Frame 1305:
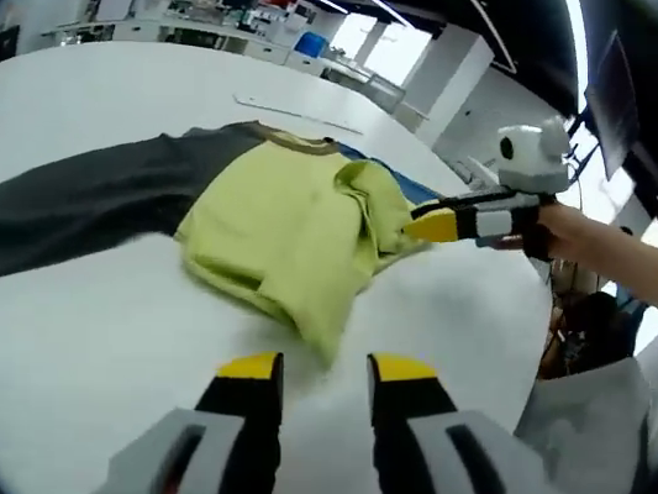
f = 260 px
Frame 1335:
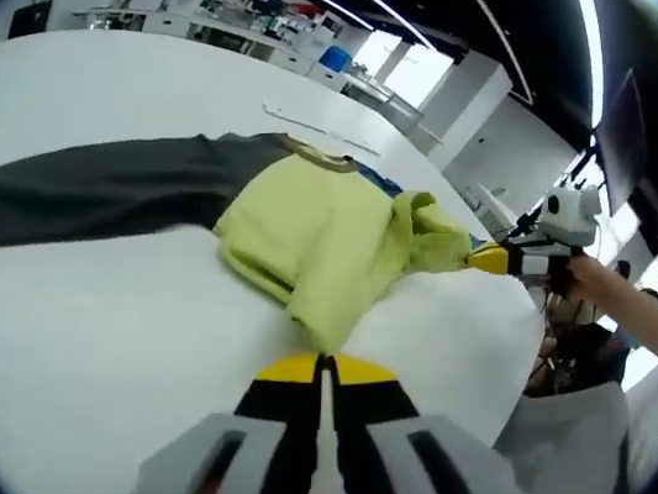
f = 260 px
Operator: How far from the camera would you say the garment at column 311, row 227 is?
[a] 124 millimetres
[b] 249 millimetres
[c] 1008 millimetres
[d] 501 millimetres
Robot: b
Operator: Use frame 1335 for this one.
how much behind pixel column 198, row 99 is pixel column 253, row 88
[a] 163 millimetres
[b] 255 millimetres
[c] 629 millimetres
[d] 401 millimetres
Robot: a
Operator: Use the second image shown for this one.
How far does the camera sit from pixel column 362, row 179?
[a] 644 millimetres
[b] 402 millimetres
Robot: b
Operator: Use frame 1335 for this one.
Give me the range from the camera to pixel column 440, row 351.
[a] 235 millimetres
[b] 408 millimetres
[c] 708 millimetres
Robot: a
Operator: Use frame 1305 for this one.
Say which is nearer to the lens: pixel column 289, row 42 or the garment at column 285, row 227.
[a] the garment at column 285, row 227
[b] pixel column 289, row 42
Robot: a
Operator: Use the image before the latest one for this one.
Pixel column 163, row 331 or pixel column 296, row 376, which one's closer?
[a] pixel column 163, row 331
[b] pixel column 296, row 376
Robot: a
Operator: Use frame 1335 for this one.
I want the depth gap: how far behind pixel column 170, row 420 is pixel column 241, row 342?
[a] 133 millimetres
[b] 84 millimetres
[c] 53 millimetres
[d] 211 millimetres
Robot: c
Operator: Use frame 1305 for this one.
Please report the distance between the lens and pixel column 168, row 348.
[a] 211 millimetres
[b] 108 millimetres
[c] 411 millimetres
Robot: b
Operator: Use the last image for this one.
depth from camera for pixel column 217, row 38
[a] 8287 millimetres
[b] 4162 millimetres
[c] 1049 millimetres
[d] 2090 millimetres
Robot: d
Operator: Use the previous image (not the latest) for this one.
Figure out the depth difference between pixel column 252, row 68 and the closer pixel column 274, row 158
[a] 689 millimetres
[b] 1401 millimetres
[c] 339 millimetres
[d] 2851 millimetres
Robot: c
